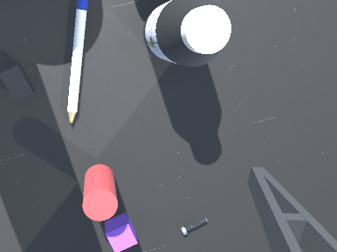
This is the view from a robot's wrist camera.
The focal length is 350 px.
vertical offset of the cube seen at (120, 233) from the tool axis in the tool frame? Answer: 18.4 centimeters down
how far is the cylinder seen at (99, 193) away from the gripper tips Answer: 17.5 centimeters
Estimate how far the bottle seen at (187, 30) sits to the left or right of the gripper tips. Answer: 3.6 centimeters to the right
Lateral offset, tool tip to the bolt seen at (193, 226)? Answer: 5.9 centimeters to the right
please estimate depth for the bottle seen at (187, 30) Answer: 22.2 centimeters
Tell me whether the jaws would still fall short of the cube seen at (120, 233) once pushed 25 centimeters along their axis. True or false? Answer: false
